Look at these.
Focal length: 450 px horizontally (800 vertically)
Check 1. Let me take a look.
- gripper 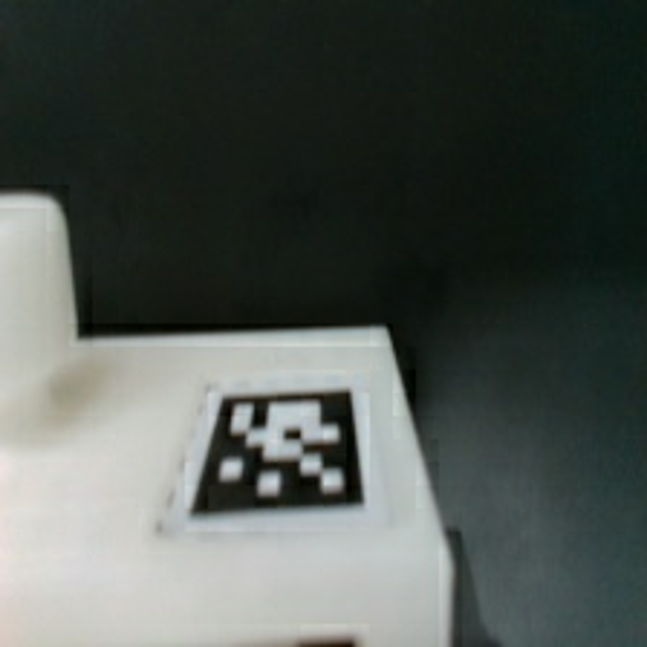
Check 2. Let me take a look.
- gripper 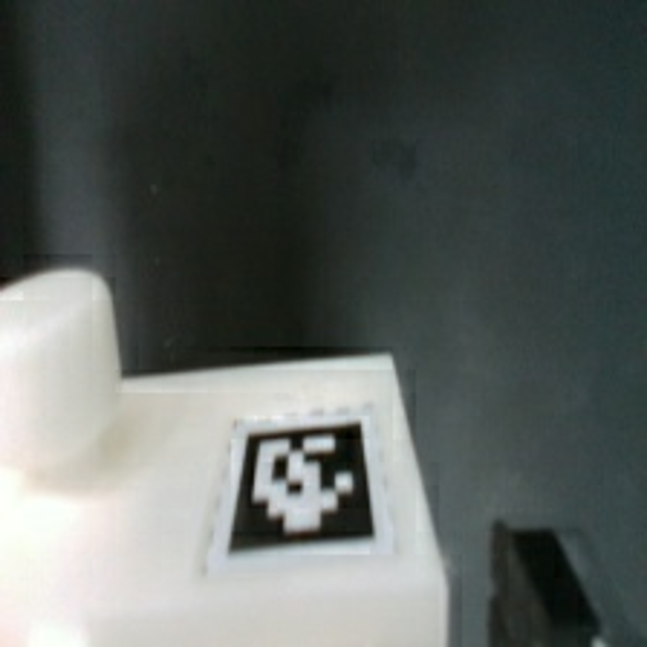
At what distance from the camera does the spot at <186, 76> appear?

The camera is 13.1 cm from the spot at <186, 76>.

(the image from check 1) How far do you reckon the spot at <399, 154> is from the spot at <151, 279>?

4.9 cm

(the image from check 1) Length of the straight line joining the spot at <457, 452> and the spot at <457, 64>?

4.3 cm

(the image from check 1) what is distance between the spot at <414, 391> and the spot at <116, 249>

Around 6.0 cm, point to point.

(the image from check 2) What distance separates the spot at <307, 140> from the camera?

13.5 cm from the camera.

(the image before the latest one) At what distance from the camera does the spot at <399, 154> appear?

8.5 cm.

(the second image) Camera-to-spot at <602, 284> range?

It's 14.5 cm away.

